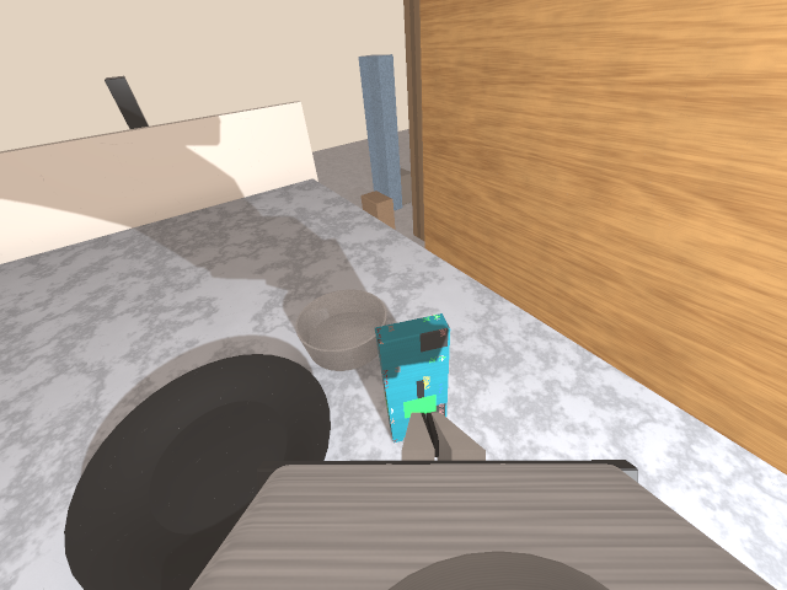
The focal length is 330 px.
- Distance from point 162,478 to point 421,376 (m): 0.219 m
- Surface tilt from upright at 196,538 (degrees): 68 deg
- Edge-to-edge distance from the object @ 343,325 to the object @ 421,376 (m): 0.067 m
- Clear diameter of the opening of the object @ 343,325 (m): 0.091 m
